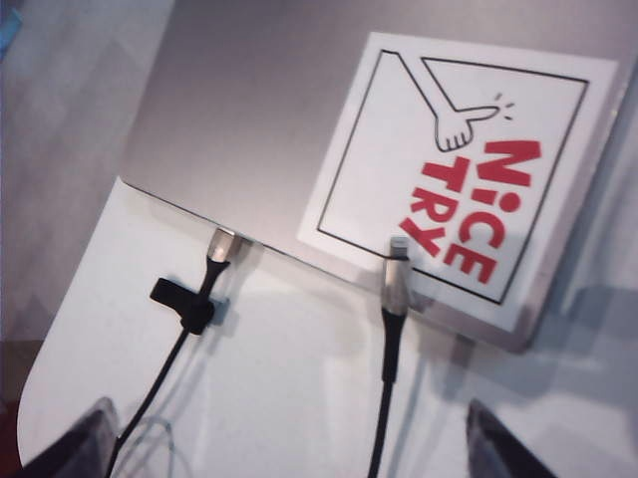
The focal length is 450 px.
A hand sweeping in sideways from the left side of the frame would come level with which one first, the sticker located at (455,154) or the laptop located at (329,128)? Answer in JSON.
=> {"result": "the laptop"}
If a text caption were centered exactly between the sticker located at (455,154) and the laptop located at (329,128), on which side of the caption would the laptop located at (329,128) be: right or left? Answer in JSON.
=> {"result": "left"}
